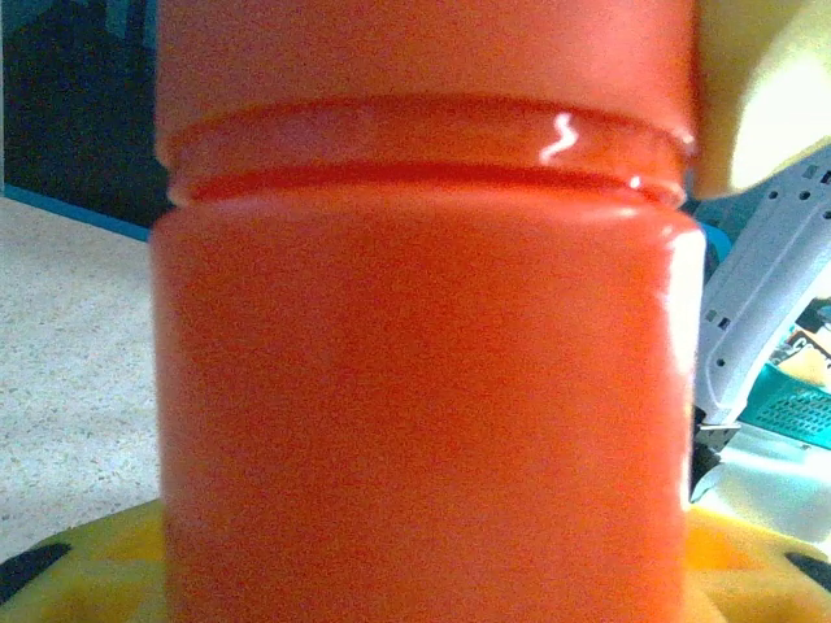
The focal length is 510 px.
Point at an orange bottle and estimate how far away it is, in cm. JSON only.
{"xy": [429, 262], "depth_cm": 4.4}
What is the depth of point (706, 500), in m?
0.543
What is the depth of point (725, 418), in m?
0.361
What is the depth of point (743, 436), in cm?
71.8
